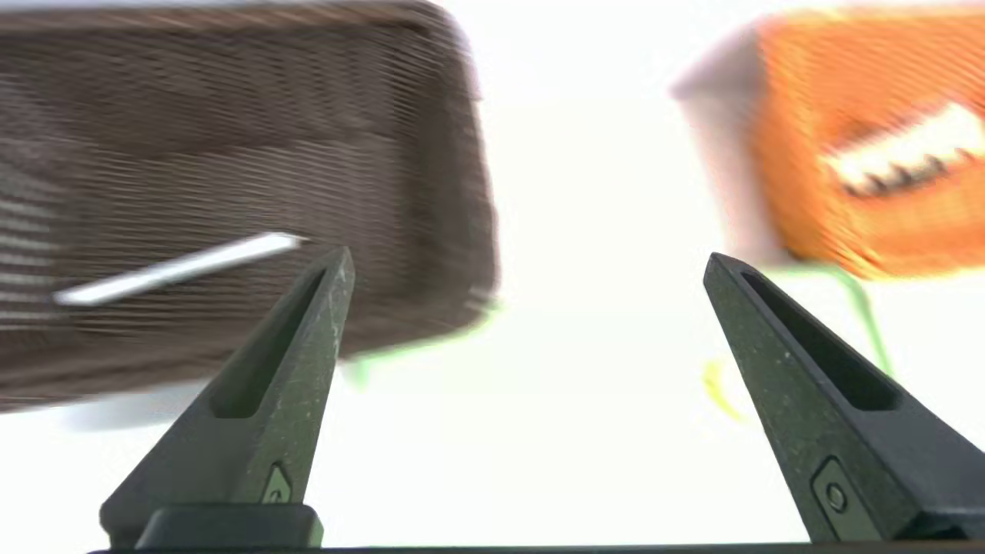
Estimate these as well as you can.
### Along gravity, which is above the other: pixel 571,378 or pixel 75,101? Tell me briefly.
The one that's higher is pixel 75,101.

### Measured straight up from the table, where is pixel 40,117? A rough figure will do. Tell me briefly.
Pixel 40,117 is 6 cm above the table.

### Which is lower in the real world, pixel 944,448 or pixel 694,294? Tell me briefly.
Of pixel 944,448 and pixel 694,294, pixel 694,294 is lower.

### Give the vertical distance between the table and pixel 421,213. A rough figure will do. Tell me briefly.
Pixel 421,213 is 2 cm above the table.

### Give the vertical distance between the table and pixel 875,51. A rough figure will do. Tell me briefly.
Relative to the table, the height of pixel 875,51 is 7 cm.

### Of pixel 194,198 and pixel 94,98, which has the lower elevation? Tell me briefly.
Of pixel 194,198 and pixel 94,98, pixel 194,198 is lower.

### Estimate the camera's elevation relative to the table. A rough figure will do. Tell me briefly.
The lens's height over the table is 34 cm.

